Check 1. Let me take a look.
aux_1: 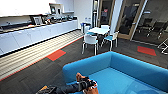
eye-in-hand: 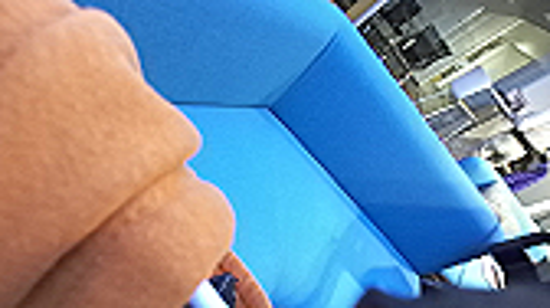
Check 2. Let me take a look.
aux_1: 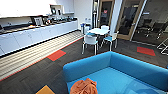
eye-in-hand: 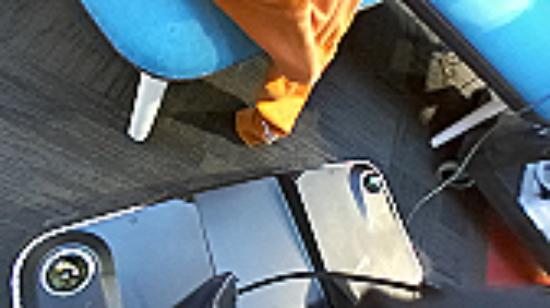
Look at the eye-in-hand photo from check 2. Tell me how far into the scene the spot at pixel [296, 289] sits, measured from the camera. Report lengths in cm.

52.1

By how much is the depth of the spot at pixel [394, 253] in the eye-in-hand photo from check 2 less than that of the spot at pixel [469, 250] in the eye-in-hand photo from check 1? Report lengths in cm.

39.5

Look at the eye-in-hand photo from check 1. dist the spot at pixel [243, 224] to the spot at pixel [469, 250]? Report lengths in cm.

86.8

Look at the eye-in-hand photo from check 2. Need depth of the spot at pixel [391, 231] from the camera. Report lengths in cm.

64.6

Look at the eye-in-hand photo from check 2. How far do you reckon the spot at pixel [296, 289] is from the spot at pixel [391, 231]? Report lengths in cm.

26.4

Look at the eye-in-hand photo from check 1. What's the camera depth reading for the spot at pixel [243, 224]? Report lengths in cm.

63.9

